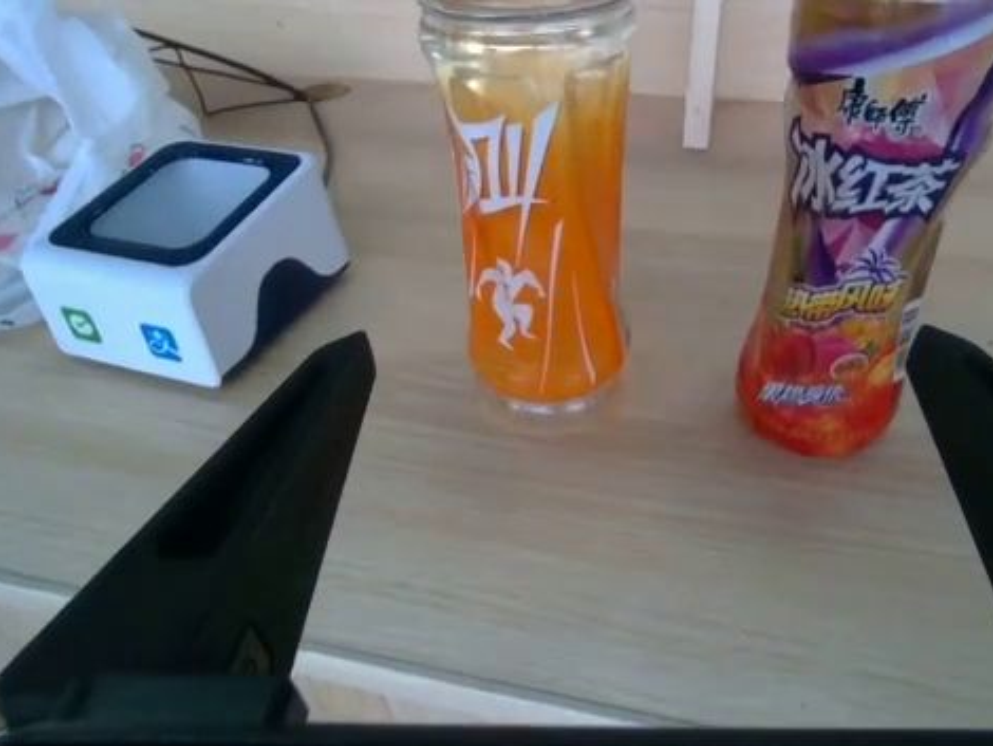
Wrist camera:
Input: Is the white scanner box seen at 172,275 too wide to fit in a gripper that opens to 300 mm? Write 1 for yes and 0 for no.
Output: 0
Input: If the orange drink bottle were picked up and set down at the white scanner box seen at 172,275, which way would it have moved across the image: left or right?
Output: Left.
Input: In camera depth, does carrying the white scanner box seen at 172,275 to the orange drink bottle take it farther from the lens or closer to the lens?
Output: Closer.
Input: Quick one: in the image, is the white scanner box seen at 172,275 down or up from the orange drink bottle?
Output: Down.
